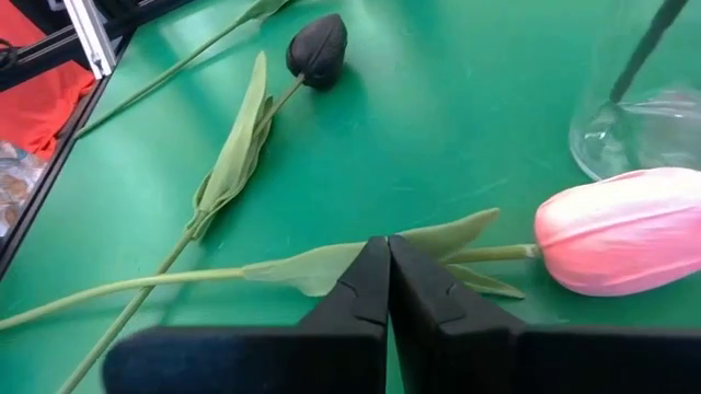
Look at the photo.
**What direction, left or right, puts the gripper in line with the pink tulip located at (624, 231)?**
right

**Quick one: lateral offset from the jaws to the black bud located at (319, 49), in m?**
left: 0.028 m

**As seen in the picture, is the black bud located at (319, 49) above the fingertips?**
yes

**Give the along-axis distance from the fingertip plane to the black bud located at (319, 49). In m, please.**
0.125 m

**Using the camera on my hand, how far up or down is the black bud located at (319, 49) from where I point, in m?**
up: 0.062 m

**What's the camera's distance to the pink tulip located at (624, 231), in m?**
0.091 m

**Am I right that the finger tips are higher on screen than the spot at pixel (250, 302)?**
yes

